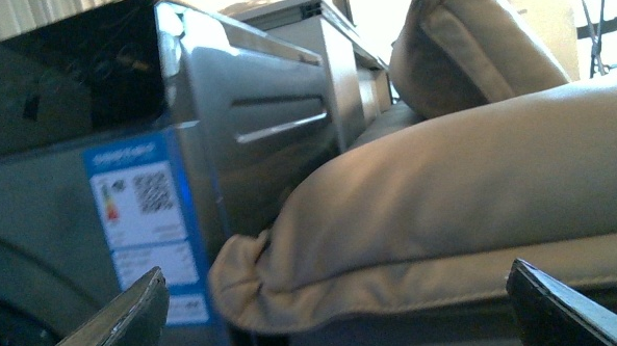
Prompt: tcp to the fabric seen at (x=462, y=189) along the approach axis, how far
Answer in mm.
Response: 135

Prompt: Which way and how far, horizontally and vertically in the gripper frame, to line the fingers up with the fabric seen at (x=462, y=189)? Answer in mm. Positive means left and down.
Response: (-92, 57)

